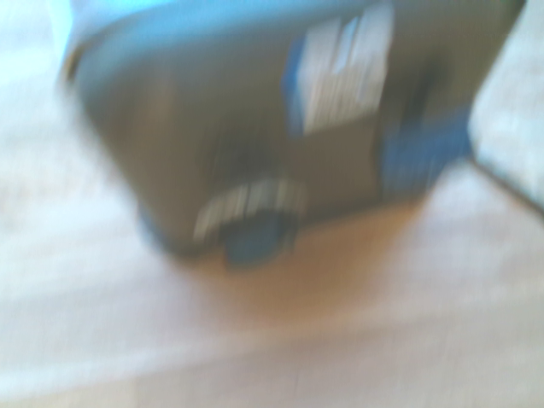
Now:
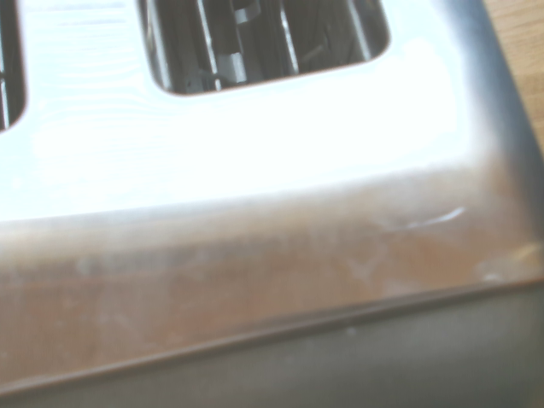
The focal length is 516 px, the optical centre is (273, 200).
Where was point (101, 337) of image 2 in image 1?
out of view
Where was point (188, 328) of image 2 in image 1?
out of view
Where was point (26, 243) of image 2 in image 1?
out of view
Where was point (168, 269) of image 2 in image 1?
out of view
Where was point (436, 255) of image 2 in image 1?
out of view
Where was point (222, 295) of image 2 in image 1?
out of view
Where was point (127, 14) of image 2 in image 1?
out of view
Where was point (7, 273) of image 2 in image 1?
out of view
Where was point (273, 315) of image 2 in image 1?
out of view
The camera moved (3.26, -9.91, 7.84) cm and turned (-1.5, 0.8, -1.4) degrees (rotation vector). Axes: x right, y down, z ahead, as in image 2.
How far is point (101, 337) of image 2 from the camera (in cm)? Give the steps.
Same point in image 1: out of view, so can't triangulate
Depth: about 7.1 cm
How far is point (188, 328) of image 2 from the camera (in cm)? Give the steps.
Same point in image 1: out of view, so can't triangulate
Depth: about 7.1 cm
